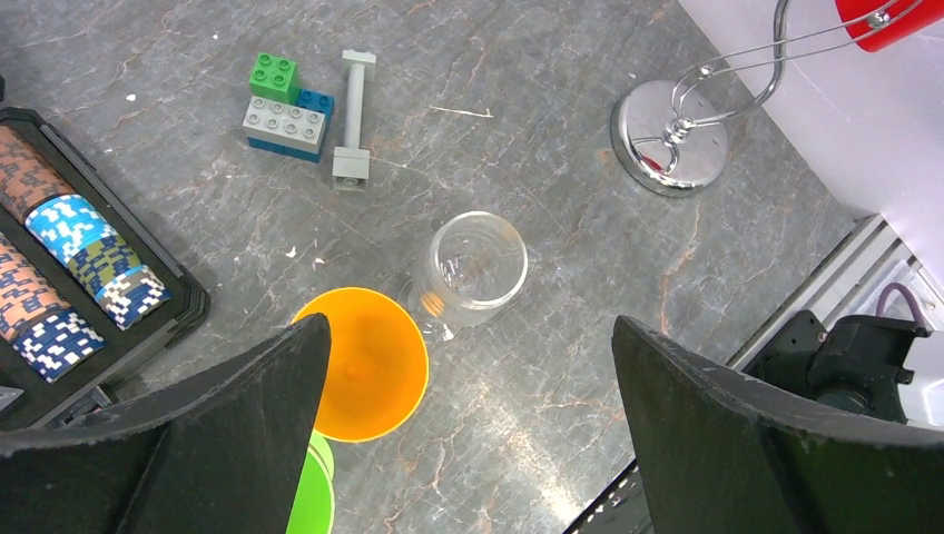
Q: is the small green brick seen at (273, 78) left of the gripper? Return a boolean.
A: True
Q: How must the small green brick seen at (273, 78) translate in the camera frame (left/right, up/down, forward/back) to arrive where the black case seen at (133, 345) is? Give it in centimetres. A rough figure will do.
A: Left by 7 cm / down by 22 cm / back by 7 cm.
